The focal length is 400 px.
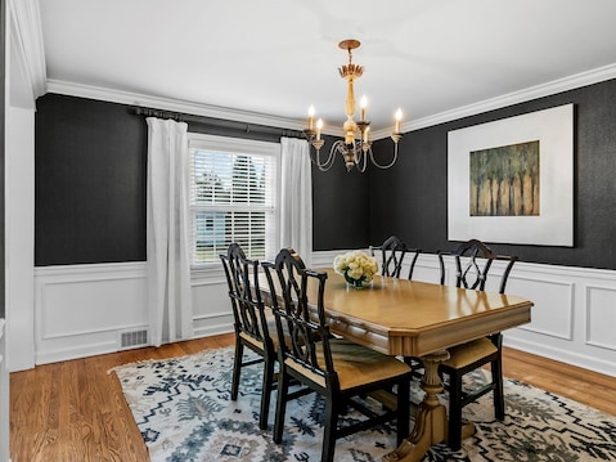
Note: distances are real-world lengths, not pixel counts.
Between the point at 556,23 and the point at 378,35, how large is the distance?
1.08 metres

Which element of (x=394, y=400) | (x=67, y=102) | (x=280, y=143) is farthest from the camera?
(x=280, y=143)

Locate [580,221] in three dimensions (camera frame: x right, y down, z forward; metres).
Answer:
(2.30, -0.08, 3.46)

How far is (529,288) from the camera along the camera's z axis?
12.5 ft

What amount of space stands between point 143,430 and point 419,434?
5.12 ft

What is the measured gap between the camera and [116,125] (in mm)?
3794

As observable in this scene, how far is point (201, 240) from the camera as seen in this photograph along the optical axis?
4.31 meters

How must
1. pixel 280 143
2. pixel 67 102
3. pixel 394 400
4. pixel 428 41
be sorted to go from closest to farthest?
pixel 394 400
pixel 428 41
pixel 67 102
pixel 280 143

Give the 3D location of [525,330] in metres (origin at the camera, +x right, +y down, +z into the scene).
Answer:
(2.03, 0.93, 3.81)

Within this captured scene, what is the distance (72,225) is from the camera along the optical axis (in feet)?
11.7

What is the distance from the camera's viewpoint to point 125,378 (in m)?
3.08

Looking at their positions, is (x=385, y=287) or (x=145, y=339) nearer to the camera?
(x=385, y=287)

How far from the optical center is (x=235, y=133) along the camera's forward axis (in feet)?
14.6

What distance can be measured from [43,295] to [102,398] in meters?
1.26

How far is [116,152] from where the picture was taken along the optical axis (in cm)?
379

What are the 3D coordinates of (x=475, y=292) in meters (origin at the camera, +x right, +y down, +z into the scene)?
(1.05, 0.39, 2.56)

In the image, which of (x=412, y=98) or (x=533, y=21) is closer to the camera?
(x=533, y=21)

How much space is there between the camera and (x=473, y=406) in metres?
2.66

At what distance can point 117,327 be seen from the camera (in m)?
3.77

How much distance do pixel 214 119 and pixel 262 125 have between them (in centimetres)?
60

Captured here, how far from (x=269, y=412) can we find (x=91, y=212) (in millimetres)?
2460

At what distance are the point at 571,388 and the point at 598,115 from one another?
7.11ft

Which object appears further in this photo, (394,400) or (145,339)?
(145,339)
